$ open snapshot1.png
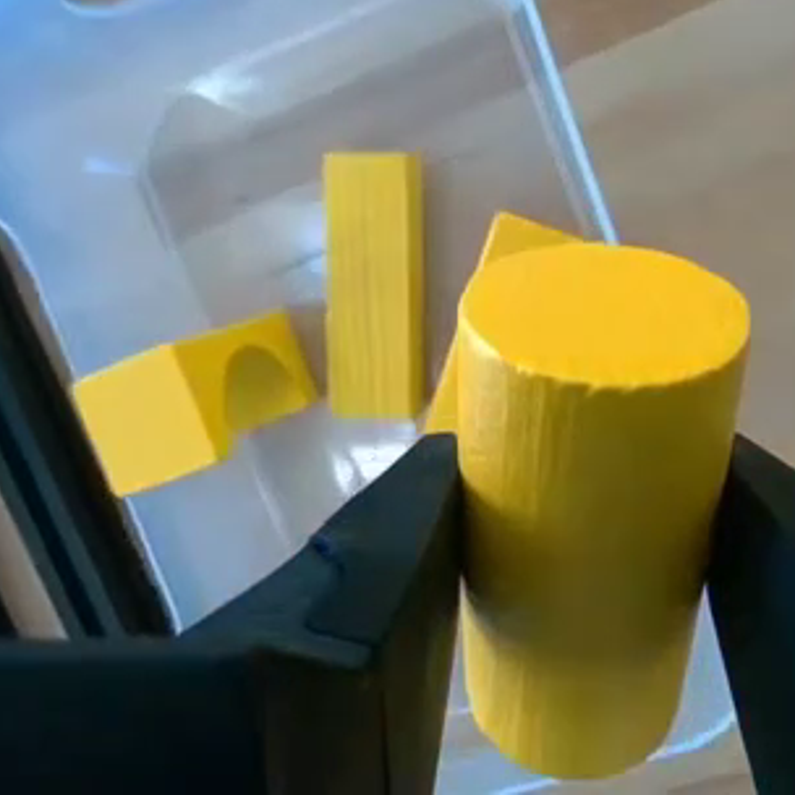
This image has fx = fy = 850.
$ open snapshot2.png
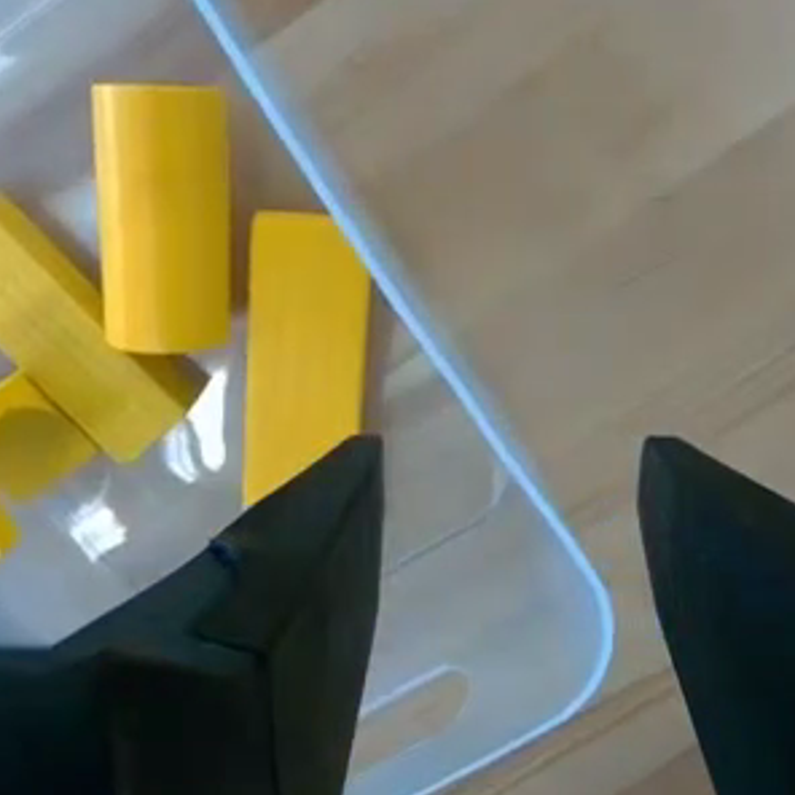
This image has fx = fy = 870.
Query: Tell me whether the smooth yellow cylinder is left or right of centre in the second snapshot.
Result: Left.
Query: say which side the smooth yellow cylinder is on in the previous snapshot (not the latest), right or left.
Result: Right.
